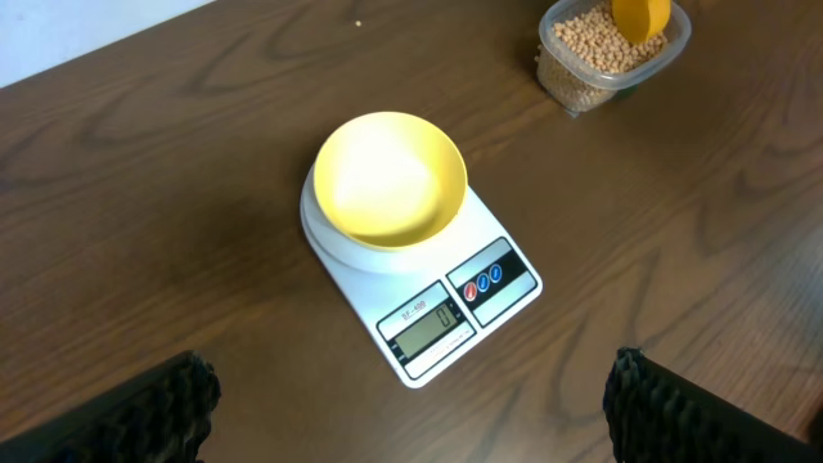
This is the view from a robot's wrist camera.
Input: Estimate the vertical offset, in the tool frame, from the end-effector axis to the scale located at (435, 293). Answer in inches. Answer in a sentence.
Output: Go 5.2 inches down.
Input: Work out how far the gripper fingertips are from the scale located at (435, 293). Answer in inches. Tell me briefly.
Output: About 10.3 inches straight-line.
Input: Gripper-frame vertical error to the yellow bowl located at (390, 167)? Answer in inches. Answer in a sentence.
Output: Move 1.6 inches down.
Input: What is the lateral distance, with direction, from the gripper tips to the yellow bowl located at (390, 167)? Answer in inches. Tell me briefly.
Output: 0.9 inches left, roughly.
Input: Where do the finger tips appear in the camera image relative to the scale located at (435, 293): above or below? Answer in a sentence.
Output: In the camera image, the finger tips are below the scale located at (435, 293).
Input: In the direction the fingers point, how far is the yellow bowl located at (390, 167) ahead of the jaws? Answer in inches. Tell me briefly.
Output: Close to 11.4 inches.
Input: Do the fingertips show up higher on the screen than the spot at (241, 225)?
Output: No.
